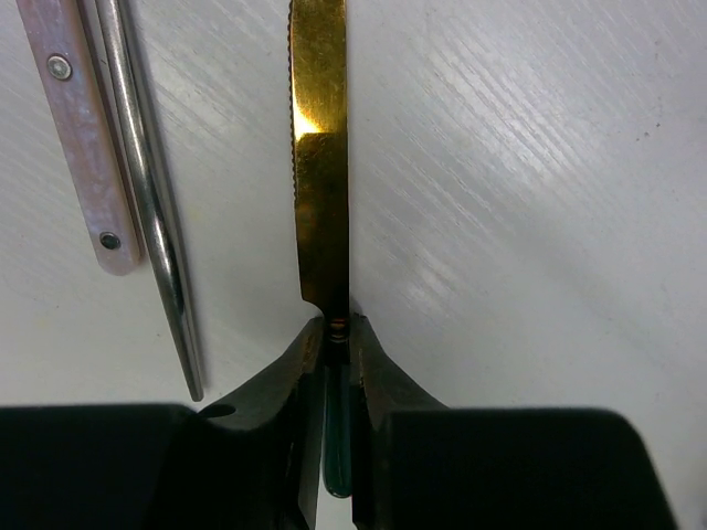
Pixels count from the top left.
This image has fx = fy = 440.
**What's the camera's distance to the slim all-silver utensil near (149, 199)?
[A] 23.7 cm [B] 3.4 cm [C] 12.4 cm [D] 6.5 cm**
C

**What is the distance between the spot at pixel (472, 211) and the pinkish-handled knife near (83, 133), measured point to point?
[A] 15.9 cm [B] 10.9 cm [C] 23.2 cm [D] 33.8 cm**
B

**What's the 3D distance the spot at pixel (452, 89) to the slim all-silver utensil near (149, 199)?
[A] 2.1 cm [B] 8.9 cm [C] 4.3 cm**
B

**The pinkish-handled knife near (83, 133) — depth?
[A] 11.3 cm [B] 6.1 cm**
A

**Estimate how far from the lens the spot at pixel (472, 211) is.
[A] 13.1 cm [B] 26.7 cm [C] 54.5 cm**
A

